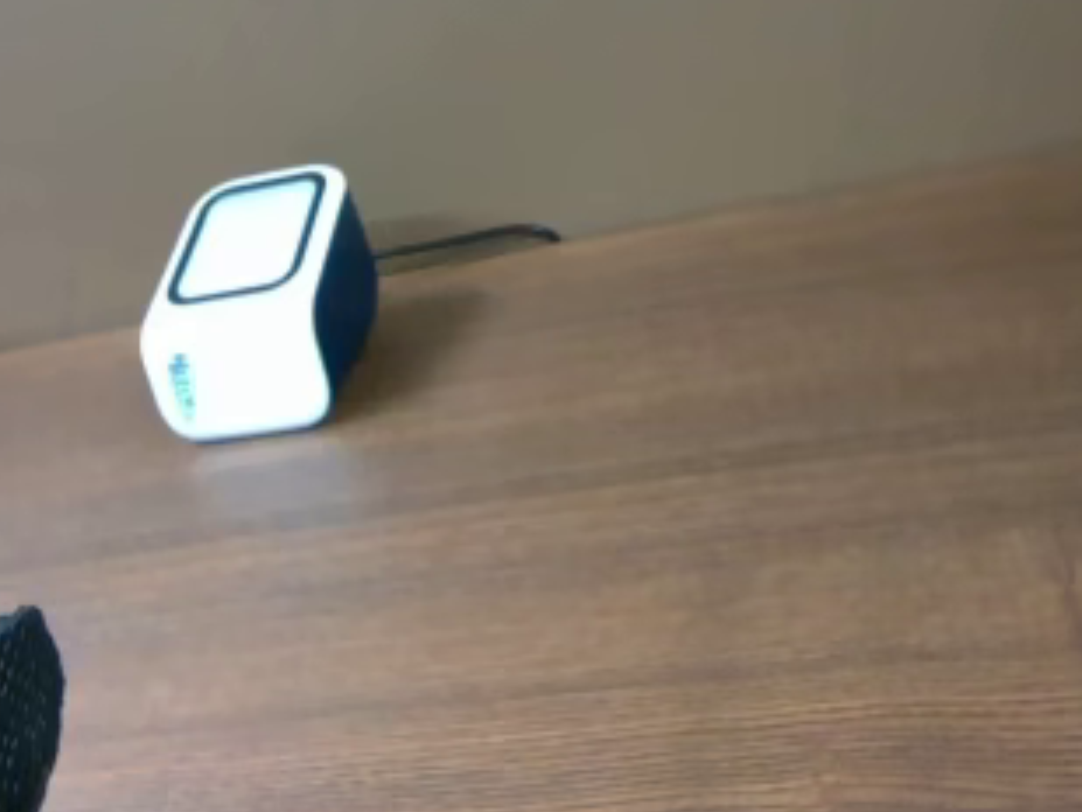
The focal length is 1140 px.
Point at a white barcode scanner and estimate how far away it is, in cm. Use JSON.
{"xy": [260, 309], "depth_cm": 51.4}
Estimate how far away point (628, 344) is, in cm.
52.6
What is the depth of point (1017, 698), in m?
0.305
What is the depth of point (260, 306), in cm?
51.5
